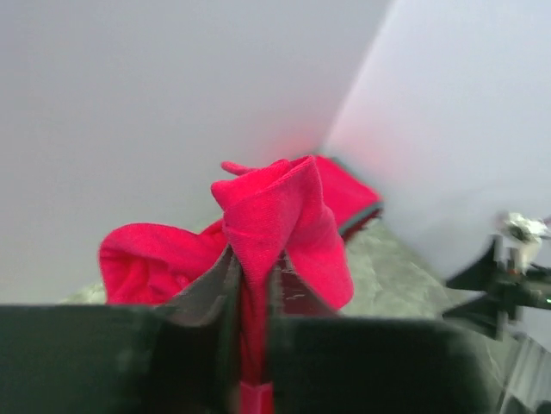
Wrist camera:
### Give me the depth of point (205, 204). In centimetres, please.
75.5 cm.

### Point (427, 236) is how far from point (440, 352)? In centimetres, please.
95.9 cm.

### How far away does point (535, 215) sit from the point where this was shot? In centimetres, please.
70.7 cm.

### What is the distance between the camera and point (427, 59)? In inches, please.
28.5 in.

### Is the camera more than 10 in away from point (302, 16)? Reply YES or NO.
YES.

